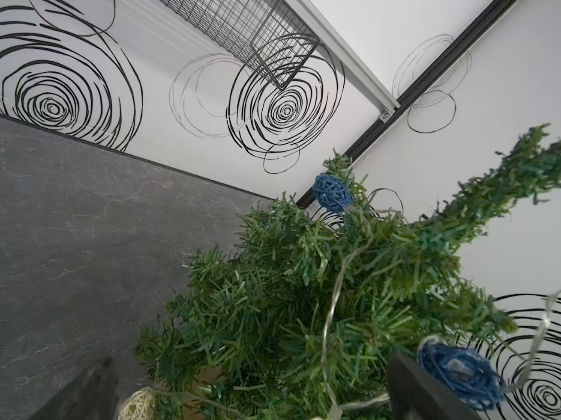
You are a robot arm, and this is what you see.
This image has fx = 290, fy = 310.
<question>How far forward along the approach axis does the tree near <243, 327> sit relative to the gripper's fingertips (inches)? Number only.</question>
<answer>2.9</answer>
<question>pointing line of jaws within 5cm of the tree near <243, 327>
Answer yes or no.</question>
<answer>No</answer>
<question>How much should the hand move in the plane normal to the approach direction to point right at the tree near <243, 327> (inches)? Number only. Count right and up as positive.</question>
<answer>(-0.2, -2.8)</answer>
